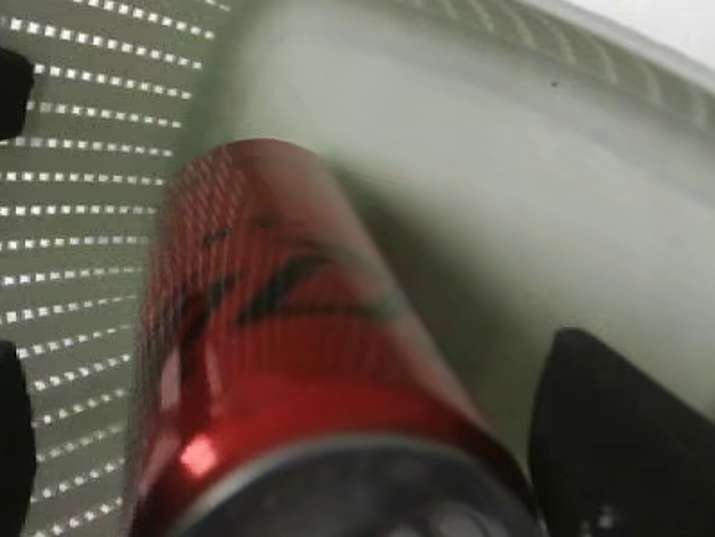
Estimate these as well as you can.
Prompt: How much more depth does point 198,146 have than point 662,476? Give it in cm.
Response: Roughly 23.0 centimetres

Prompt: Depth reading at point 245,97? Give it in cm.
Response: Roughly 31.7 centimetres

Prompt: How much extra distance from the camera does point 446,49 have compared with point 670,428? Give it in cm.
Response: Roughly 19.0 centimetres

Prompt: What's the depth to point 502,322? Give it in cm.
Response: Roughly 28.6 centimetres

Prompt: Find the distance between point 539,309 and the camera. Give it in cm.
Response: Roughly 28.1 centimetres

